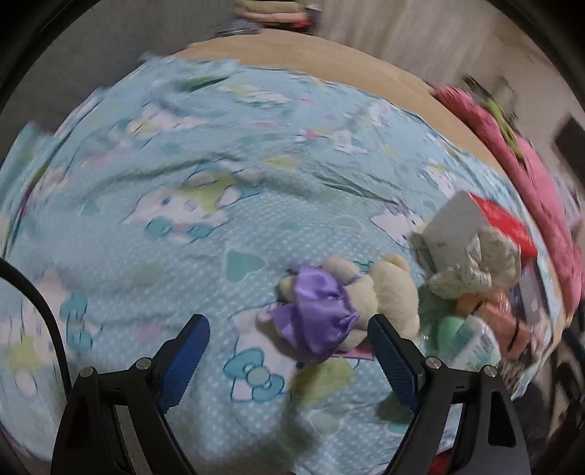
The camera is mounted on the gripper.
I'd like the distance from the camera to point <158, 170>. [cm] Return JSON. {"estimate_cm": 17.5}
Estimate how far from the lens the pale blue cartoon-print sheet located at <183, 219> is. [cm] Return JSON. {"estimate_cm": 16.7}
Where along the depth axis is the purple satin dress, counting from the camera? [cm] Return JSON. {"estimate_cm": 12.9}
